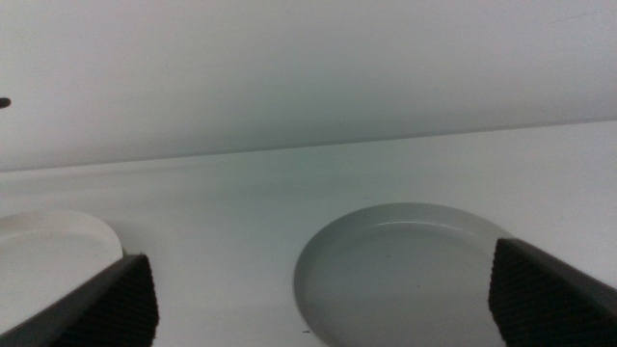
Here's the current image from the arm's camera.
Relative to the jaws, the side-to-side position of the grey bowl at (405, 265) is seventy-eight millimetres right.
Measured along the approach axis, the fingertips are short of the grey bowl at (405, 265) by two hundred twenty-six millimetres.
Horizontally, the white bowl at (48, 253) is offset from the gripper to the left.
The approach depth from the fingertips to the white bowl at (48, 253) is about two hundred seventy-six millimetres.
